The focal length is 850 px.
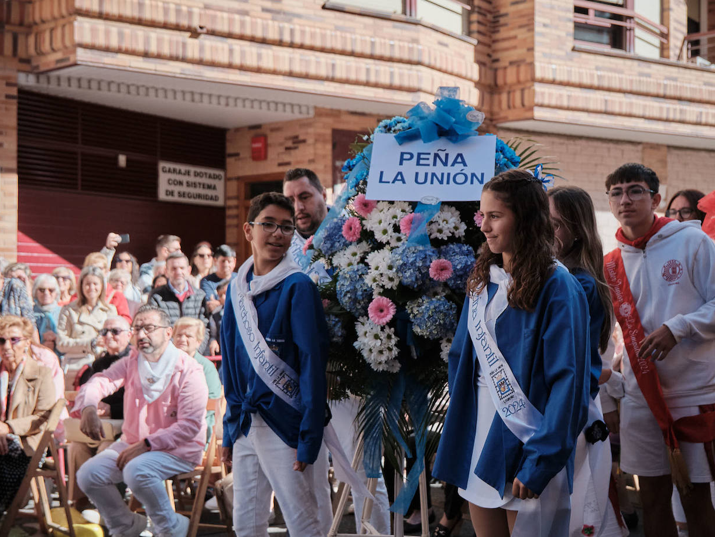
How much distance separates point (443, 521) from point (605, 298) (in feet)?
8.02

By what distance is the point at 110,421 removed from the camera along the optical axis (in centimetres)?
583

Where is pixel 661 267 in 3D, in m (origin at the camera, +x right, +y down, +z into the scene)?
(1.38, -0.01, 3.82)

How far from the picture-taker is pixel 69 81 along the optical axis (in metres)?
10.7

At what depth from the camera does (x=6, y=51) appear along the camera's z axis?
1029 centimetres

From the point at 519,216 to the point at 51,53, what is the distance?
28.8ft

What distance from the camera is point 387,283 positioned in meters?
3.50

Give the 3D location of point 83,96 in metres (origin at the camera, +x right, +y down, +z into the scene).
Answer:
(-3.71, -2.33, 11.47)

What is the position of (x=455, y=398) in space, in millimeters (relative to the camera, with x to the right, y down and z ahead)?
(323, 430, 2785)

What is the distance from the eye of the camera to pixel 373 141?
3812mm

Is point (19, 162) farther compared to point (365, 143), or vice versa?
point (19, 162)

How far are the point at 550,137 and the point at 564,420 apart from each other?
12.6 meters

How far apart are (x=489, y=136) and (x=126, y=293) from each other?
6093 mm

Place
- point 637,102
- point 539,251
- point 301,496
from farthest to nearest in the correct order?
point 637,102, point 301,496, point 539,251

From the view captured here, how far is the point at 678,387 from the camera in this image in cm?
376

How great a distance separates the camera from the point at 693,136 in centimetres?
1470

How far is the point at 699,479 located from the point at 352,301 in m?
1.71

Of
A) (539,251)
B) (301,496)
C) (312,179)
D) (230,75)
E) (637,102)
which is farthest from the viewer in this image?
(637,102)

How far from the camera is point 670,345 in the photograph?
3591mm

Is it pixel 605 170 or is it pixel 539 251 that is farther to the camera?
pixel 605 170

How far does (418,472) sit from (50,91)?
9103 mm

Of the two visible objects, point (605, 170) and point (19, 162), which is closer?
point (19, 162)

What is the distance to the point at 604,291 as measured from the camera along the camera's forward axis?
10.9ft
